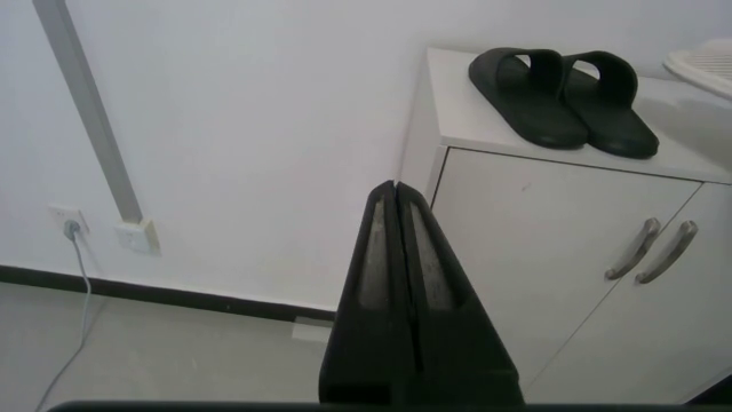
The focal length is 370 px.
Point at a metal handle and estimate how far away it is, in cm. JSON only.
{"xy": [687, 230], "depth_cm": 40.2}
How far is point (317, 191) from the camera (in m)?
0.782
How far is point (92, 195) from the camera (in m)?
0.830
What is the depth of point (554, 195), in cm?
38.9
